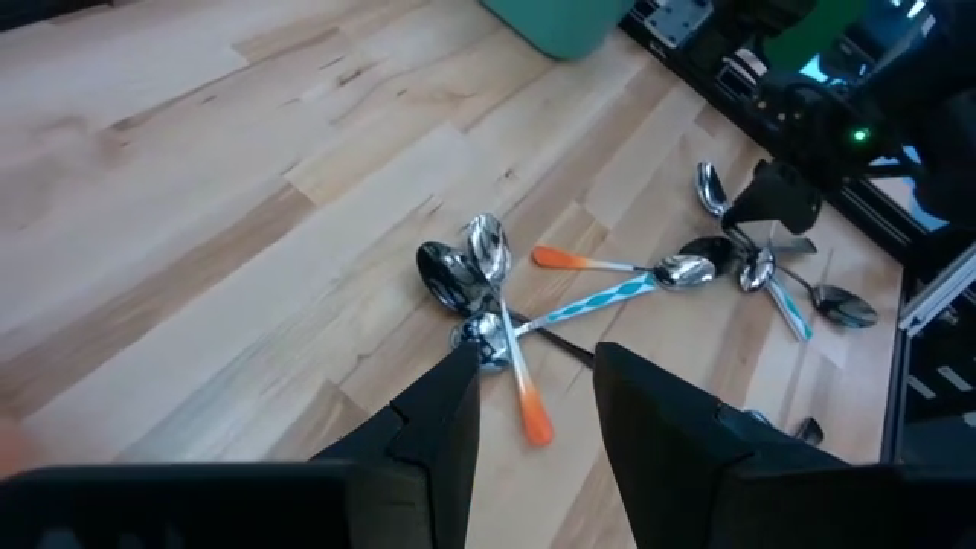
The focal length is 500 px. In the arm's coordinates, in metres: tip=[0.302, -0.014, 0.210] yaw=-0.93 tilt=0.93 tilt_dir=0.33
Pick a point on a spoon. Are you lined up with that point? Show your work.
Spoon: pixel (490, 250)
Spot straight below the gripper: (365, 485)
Offset right in the image: about 0.066 m
Offset up in the image: about 0.164 m
Image right, in the arm's axes = (cos(yaw), sin(yaw)) = (cos(-0.93), sin(-0.93)) = (0.598, -0.802)
Image up, in the arm's axes = (-sin(yaw), cos(yaw)) = (0.802, 0.598)
Move = offset right * image right + offset up * image up = 0.066 * (0.598, -0.802) + 0.164 * (0.802, 0.598) = (0.171, 0.045) m
New position = tip + move = (0.302, -0.014) + (0.171, 0.045) = (0.473, 0.031) m
Length of the move = sqrt(0.171^2 + 0.045^2) = 0.177 m
Lined up (within 0.02 m)? 0.177 >= 0.02, so no
